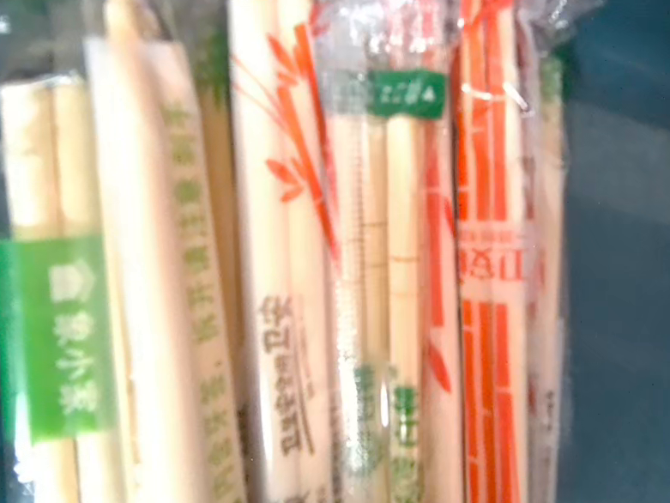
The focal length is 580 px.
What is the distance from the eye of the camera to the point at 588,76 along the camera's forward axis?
89mm

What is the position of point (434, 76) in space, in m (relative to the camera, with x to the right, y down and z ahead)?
(0.015, -0.024, 0.083)

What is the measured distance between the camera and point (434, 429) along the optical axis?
0.089m

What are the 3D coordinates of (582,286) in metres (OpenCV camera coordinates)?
(0.043, 0.006, 0.096)

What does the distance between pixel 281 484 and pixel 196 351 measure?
0.074 ft

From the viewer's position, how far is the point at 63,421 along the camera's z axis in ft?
0.283

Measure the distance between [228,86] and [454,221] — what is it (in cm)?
3.7

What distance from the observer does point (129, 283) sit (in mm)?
81

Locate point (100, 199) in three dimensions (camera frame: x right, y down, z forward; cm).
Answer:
(-3.1, -0.7, 8.3)

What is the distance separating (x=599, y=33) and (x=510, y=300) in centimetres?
4.2

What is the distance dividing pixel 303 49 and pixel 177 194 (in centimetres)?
2.5

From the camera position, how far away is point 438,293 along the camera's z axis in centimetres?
8.8

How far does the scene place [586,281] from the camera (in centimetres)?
9.5

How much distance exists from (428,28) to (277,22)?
2.1cm

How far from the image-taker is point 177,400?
0.273 ft

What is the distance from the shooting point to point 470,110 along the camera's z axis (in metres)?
0.085

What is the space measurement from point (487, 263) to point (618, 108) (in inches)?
1.33

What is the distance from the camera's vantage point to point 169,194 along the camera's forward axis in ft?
0.263
